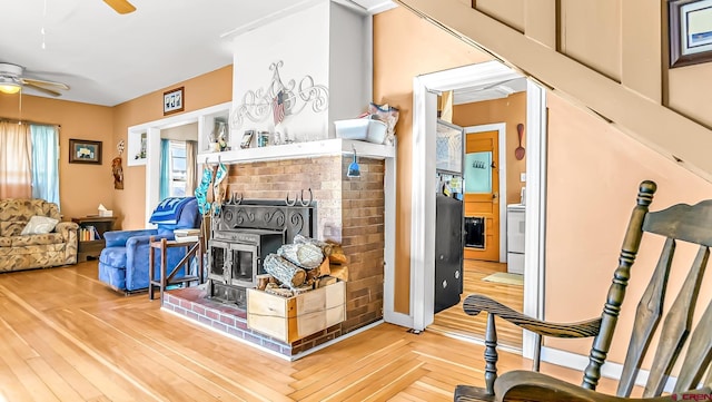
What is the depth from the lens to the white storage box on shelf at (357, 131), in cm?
294.9
